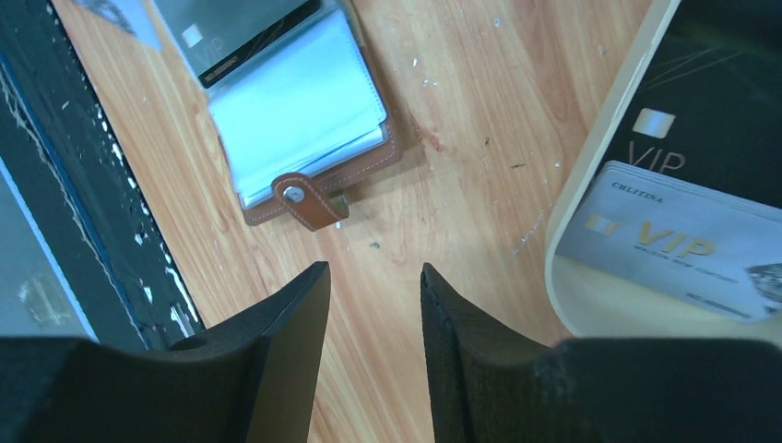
Should I tell a person facing the camera to turn to their left from the brown wallet to find the white VIP credit card seen at (688, 242)? Return JSON.
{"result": "yes"}
Interpolating halfway from the white VIP credit card seen at (688, 242) toward the brown wallet, is the new point to the right or left of where you started? Return JSON.
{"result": "left"}
